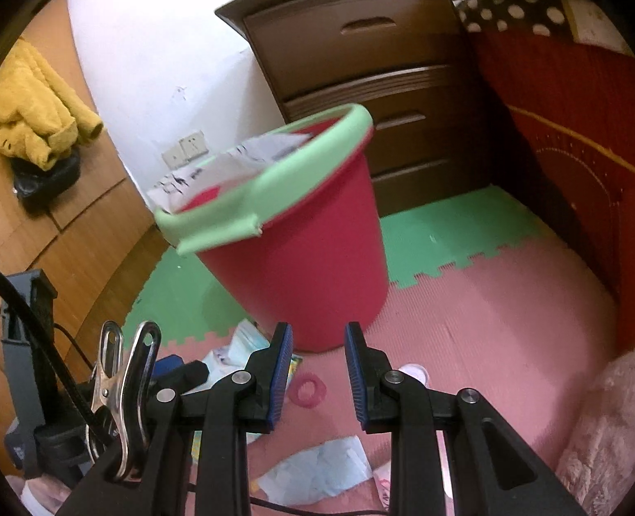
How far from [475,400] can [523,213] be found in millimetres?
504

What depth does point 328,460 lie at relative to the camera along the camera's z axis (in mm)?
198

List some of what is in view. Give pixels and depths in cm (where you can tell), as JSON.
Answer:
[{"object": "tissue", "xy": [320, 469], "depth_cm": 19.0}, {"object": "ring", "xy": [308, 393]}]

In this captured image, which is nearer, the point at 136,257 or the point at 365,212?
the point at 365,212

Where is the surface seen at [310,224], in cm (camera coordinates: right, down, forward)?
(-0.6, -2.6, 19.1)

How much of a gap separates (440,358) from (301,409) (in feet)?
0.60

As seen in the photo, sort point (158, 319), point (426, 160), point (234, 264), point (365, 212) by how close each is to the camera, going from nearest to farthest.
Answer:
point (234, 264) → point (365, 212) → point (426, 160) → point (158, 319)

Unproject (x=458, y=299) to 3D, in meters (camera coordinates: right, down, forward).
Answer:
(0.199, 0.057, 0.312)

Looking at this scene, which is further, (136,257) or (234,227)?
(136,257)

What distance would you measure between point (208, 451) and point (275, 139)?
0.613 feet

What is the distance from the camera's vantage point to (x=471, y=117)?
0.39 meters

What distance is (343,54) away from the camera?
323 millimetres

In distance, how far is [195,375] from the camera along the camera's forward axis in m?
0.15

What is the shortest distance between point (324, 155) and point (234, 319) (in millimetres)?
375

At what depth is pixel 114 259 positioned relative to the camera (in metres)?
0.61

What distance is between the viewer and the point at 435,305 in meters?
0.32

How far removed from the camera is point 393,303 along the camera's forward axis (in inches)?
13.87

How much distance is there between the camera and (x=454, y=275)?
347mm
